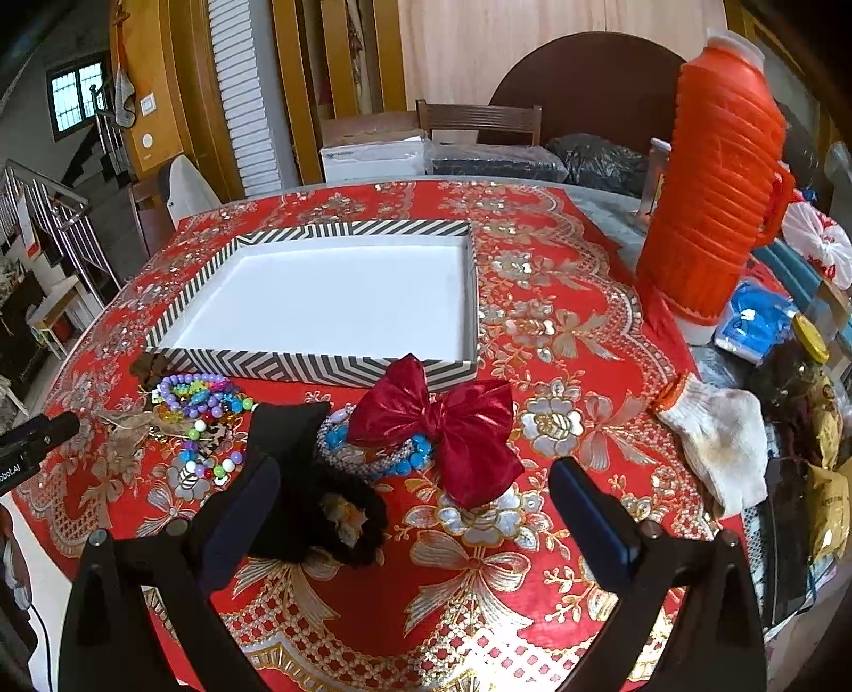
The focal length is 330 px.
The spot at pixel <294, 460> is 0.025 m above the table.
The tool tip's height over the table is 0.074 m.
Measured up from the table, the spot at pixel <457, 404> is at 0.027 m.
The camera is 0.195 m above the table.
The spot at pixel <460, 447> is 0.023 m above the table.
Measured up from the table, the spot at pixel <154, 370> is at 0.034 m.
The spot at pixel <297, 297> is 0.000 m above the table.
